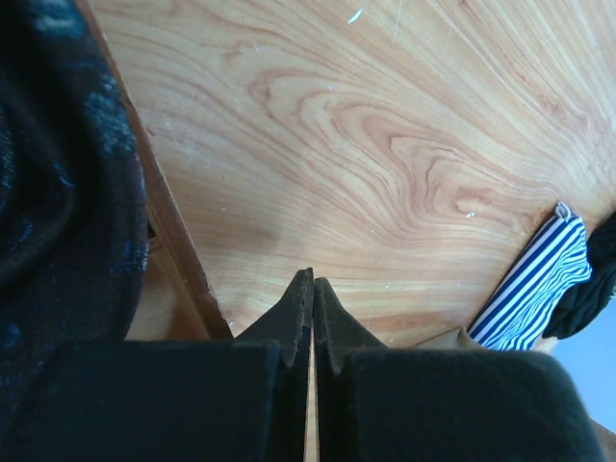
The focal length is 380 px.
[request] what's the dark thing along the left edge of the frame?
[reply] dark blue-black fabric
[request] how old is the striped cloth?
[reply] can't tell from a photo
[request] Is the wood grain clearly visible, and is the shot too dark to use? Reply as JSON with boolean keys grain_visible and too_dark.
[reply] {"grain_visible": true, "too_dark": false}
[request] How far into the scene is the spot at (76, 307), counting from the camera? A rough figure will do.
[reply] 11 cm
